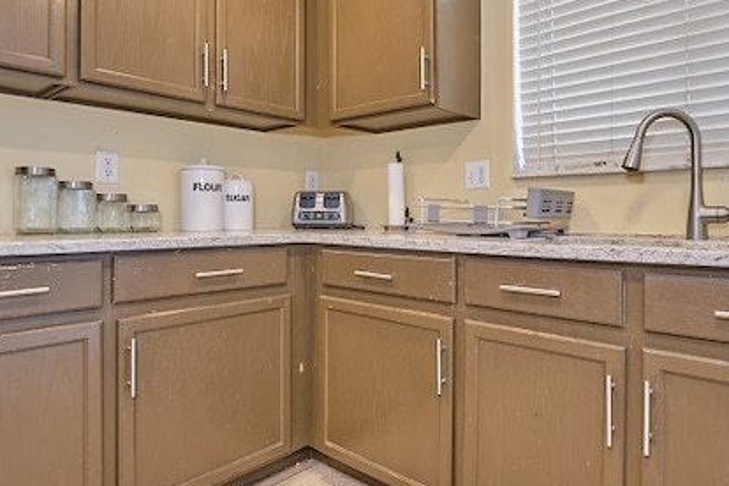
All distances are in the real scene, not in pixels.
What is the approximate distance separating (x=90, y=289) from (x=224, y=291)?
39cm

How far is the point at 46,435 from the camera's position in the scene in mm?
1438

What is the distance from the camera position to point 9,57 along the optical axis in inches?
63.2

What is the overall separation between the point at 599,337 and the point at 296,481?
4.11ft

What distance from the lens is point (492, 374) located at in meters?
1.44

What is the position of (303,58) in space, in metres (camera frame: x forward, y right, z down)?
(2.32, -0.25, -0.80)

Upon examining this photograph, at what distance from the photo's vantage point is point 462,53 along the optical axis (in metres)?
2.01

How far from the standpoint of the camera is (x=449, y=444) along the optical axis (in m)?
1.55

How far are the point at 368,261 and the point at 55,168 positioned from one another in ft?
3.82

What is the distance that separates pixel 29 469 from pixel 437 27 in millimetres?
1798

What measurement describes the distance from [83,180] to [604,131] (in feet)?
6.16

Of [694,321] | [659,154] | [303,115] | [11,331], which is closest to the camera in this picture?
[694,321]

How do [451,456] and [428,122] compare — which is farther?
[428,122]

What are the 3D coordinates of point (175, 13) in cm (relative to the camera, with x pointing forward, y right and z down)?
(193, -66, -82)

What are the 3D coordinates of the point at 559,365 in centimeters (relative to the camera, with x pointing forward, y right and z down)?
(130, 49, 31)

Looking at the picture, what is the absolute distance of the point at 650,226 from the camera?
1655 mm

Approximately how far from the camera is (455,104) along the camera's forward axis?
199cm

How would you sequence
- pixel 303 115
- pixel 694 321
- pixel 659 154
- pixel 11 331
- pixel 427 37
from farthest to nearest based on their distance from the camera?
pixel 303 115, pixel 427 37, pixel 659 154, pixel 11 331, pixel 694 321

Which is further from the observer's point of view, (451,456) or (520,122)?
(520,122)

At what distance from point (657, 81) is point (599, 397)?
106 cm

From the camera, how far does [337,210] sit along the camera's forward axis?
231 centimetres

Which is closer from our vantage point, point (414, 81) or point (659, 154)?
point (659, 154)

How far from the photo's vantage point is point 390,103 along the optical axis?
6.73 ft
